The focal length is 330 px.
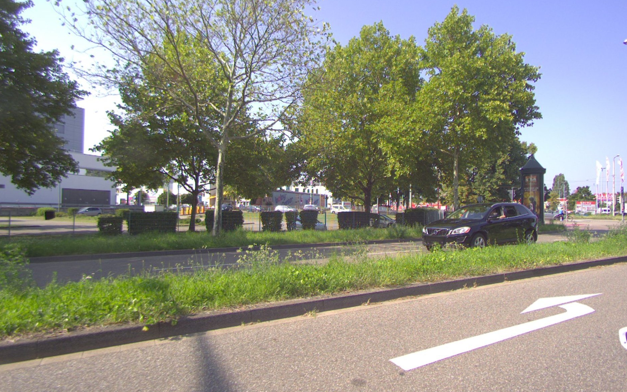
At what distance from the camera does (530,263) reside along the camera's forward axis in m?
6.98

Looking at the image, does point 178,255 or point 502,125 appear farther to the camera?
point 502,125

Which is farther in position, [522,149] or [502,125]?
[522,149]

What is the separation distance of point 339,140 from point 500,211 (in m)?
12.7

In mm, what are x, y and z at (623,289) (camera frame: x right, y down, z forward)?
(5443, 1570, 5739)

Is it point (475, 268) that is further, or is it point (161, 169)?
point (161, 169)

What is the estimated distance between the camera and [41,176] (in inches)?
804

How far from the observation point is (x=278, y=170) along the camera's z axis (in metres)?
26.7

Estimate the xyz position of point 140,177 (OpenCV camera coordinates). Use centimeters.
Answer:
(-1114, -113, 2130)

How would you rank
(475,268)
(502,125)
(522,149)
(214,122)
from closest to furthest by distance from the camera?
1. (475,268)
2. (502,125)
3. (214,122)
4. (522,149)

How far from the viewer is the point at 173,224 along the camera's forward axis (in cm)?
1963

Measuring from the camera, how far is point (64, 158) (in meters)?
19.0

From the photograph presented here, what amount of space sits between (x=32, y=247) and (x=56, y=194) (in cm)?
6270

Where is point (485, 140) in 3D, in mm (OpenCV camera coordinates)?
(10225, -3153, 19554)

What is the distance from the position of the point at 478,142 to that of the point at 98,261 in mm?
19811

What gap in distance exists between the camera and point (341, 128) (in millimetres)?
22418

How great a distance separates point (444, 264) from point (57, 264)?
921 centimetres

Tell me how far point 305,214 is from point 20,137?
1677cm

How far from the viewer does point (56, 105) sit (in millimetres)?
19419

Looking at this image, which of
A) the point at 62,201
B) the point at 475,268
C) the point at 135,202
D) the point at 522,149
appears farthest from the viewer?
the point at 522,149

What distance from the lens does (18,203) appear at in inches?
2145

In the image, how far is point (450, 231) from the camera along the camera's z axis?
10.6 metres

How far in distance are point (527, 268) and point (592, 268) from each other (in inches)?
76.0
